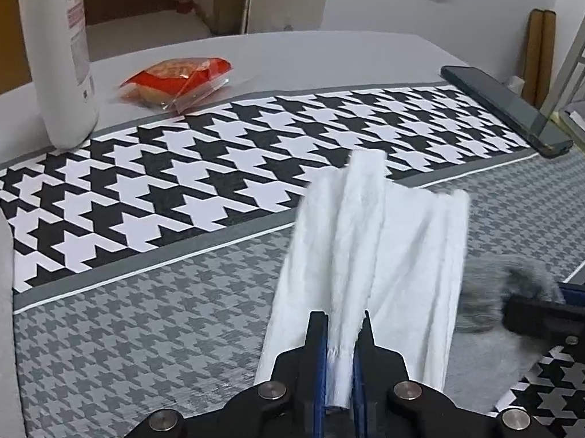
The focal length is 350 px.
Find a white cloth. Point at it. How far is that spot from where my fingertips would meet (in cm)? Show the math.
Where the fingertips would meet: pixel (337, 322), depth ≈ 13.1 cm
White cloth: pixel (380, 246), depth ≈ 15.0 cm
Forward = object depth − fingertip depth = 15.0 − 13.1 = 1.9 cm
Right of the fingertips ≈ 1.9 cm
Down from the fingertips ≈ -2.8 cm
Total distance = √(forward² + right² + down²) = √(1.9² + 1.9² + (-2.8)²) = 3.9 cm
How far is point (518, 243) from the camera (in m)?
0.204
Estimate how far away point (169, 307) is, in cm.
13.6
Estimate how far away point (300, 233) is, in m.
0.154
